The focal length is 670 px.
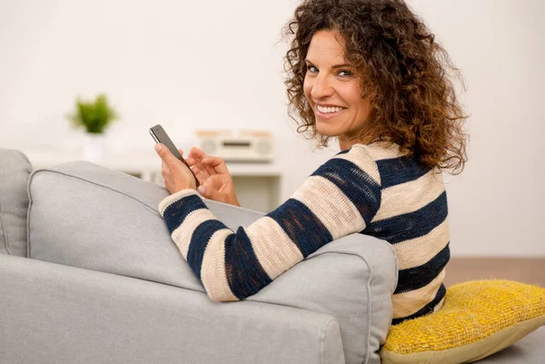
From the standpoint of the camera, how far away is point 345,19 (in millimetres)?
1340

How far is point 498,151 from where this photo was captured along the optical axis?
4.10 m

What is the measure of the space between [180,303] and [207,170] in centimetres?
69

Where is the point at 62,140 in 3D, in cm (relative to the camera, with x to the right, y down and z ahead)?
(-119, -23, 378)

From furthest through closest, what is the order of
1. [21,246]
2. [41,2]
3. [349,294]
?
[41,2] > [21,246] > [349,294]

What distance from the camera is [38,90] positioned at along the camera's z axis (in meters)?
3.77

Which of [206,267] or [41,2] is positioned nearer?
[206,267]

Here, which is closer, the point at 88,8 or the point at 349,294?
the point at 349,294

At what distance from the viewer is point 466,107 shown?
4082mm

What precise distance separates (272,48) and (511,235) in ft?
6.17

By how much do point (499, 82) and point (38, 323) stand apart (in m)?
3.56

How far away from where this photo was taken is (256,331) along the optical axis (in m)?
0.98

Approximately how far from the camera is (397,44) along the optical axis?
4.37 feet

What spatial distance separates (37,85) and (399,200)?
3060mm

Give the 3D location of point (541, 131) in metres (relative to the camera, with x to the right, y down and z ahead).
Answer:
(1.66, -0.31, 4.12)

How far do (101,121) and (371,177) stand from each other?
258 centimetres

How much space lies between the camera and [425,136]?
1342 mm

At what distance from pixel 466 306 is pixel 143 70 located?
9.49 ft

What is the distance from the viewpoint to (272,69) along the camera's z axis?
3916 millimetres

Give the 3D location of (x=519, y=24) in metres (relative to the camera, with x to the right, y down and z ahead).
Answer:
(1.51, -0.96, 4.09)

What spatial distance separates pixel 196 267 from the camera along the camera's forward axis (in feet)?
3.58

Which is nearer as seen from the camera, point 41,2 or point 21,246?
point 21,246

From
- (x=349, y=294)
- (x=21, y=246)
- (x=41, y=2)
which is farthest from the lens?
(x=41, y=2)
